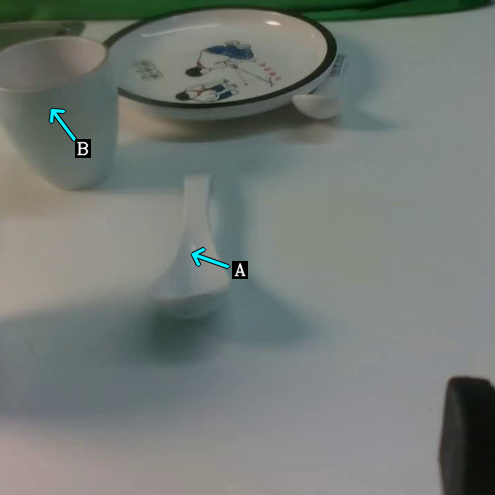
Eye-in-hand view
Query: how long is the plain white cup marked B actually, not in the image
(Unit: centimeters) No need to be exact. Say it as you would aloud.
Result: Nine centimetres
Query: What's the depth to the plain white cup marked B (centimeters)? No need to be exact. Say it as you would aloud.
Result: Thirty-four centimetres
